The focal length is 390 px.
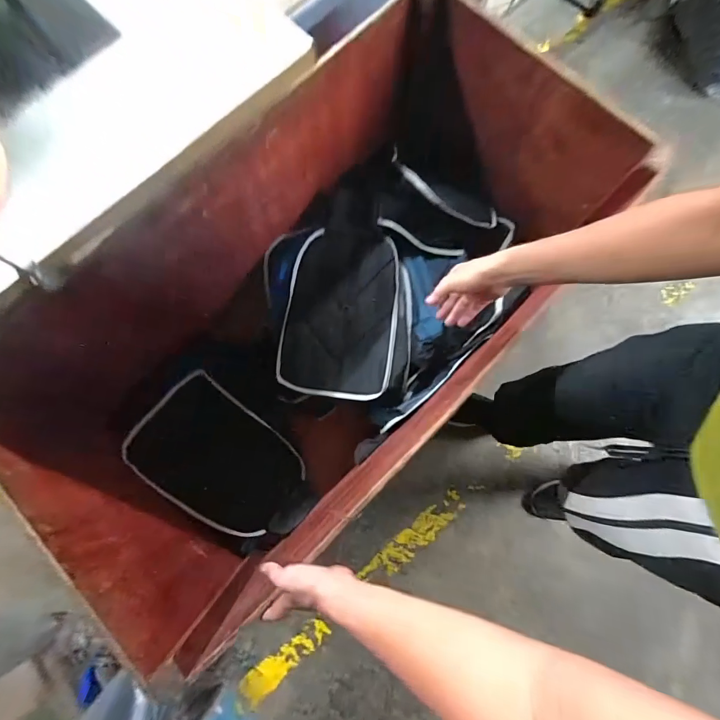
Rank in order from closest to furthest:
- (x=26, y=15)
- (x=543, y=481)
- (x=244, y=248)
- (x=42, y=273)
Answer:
(x=42, y=273), (x=244, y=248), (x=543, y=481), (x=26, y=15)

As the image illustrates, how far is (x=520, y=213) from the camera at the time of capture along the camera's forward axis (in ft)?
3.602

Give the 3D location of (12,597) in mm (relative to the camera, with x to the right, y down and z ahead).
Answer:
(-1153, 781, 1245)

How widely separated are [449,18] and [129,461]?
1217mm

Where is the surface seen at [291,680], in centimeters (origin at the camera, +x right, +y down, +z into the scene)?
(-19.8, 90.7, 109.7)

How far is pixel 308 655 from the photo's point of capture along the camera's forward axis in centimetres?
112.9

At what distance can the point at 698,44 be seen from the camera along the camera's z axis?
1357 millimetres

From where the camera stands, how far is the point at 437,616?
1.294 ft

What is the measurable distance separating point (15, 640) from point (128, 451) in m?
0.918

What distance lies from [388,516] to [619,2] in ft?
7.488

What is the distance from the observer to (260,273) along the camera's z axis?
1030 mm

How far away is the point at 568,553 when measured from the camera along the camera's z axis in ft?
4.317

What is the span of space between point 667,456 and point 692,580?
0.168m

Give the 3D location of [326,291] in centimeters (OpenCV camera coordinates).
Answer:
(-9.6, -19.0, 105.3)

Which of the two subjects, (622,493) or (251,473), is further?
(251,473)

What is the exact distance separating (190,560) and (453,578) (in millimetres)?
794

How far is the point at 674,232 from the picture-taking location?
0.407m

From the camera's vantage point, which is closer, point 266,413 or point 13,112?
point 266,413

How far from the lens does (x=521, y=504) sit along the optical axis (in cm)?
123.2

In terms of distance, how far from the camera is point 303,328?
1.040 m

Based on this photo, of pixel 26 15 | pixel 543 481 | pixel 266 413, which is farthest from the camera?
pixel 26 15

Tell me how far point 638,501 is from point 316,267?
2.763 feet

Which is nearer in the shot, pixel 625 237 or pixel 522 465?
pixel 625 237
